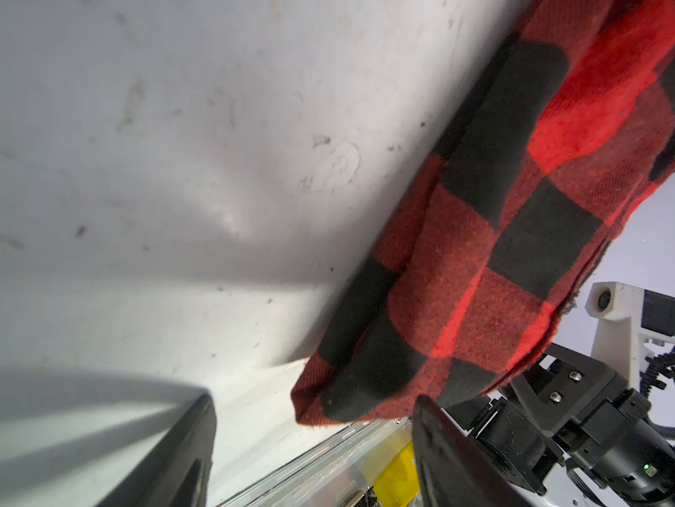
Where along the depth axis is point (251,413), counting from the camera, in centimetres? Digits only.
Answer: 11.8
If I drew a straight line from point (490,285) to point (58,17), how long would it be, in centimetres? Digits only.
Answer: 14.4
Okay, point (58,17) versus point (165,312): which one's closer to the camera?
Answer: point (58,17)
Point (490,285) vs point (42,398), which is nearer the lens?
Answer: point (42,398)
